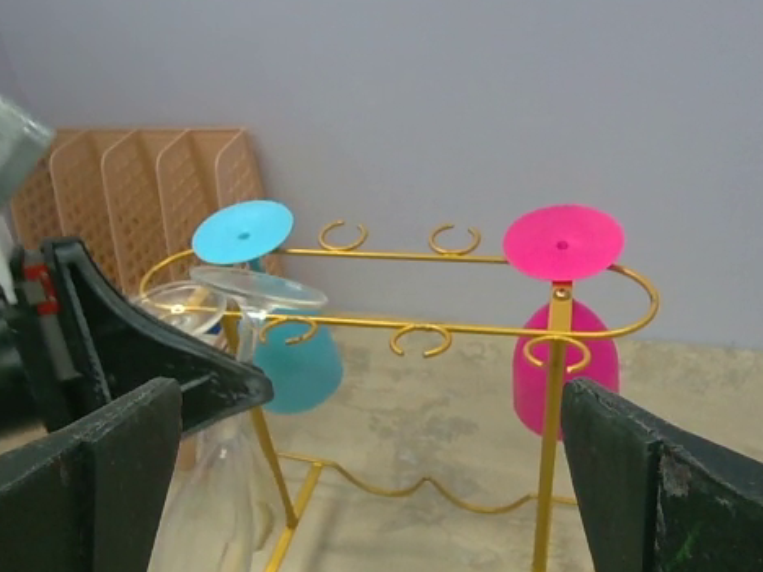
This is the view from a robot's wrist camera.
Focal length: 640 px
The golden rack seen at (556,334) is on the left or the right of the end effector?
right

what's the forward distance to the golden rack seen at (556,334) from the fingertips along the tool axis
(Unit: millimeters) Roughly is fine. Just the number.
133

